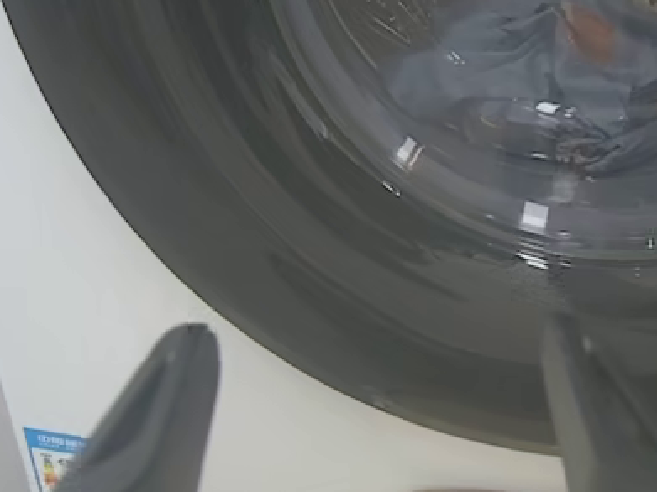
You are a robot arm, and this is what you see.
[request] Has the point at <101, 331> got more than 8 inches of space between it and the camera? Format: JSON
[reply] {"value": true}
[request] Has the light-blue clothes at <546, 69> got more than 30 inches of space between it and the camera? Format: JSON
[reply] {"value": false}
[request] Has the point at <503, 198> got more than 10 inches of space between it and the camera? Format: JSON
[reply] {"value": true}
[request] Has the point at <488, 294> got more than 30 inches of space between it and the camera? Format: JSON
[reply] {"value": false}
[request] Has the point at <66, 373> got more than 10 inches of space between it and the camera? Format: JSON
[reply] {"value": true}
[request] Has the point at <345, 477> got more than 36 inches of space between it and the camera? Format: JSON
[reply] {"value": false}
